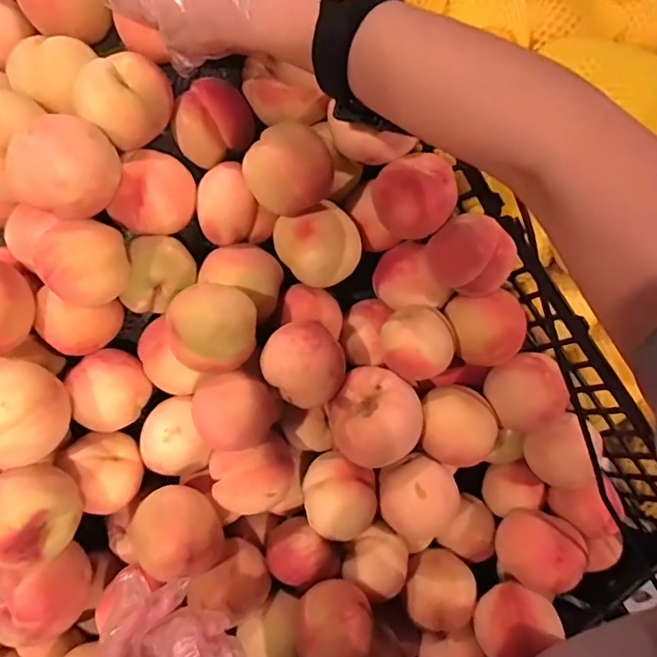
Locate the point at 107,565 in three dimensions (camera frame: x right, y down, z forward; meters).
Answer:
(-0.197, 0.211, 0.459)

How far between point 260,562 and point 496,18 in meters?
0.52

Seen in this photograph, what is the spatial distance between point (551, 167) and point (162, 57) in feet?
1.11

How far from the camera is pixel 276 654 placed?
0.43 m

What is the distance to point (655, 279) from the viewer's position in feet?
0.65

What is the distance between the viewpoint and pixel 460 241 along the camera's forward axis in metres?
0.40

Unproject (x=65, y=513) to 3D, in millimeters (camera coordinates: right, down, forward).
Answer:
(-194, 137, 381)

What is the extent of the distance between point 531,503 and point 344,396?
238mm

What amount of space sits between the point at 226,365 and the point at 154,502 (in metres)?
0.13

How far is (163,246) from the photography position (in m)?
0.42

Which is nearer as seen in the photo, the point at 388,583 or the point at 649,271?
the point at 649,271

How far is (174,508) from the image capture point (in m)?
0.40

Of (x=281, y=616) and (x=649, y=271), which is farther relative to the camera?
(x=281, y=616)

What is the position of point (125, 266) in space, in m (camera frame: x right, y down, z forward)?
(-0.152, -0.047, 0.387)

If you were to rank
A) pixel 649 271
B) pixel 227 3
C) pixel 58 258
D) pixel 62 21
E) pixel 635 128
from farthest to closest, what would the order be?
pixel 62 21 → pixel 58 258 → pixel 227 3 → pixel 635 128 → pixel 649 271

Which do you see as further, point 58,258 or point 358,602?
point 358,602

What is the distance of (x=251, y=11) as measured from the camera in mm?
311

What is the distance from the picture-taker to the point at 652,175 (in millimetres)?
216

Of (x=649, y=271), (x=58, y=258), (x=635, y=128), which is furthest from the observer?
(x=58, y=258)

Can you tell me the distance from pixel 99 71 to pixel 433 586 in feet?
1.69

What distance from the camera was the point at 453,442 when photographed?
435mm

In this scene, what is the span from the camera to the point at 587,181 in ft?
0.72

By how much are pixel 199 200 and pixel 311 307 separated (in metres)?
0.13
